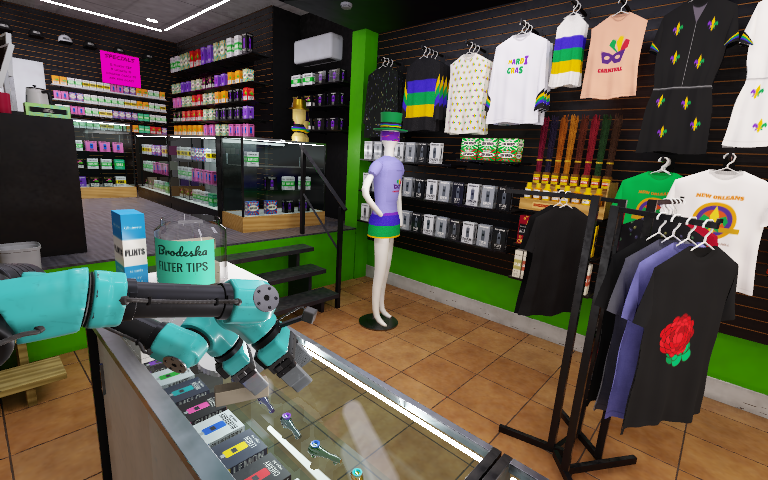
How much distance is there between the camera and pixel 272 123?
5.308m

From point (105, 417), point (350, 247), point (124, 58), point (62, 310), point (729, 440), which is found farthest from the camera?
point (124, 58)

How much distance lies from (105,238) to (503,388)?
3.634 meters

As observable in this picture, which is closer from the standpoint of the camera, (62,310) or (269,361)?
(62,310)

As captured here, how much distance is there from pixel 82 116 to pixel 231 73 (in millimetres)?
3045

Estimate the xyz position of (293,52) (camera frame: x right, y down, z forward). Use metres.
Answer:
(-1.277, -2.645, 5.316)

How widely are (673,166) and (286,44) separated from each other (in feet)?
15.669

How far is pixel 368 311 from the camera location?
3.862 meters

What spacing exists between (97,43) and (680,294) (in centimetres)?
840.4

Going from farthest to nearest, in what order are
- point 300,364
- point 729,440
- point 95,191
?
point 95,191, point 729,440, point 300,364

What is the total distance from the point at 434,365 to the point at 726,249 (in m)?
1.977

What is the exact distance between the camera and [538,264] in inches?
92.08

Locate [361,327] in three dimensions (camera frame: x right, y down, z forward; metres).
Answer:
(-0.208, 0.810, 3.490)

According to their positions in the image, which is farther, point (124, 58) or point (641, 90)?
point (124, 58)

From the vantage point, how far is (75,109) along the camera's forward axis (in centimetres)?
616.1

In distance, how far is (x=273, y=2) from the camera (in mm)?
4882

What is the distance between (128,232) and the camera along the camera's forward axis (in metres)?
1.092

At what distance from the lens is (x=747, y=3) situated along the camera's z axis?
7.753 ft

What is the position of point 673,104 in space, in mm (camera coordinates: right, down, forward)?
(1860, -871, 2421)

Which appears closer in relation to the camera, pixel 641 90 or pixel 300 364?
pixel 300 364

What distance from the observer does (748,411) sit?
8.456 feet

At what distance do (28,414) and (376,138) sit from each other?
11.959 feet

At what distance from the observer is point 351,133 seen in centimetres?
457.7
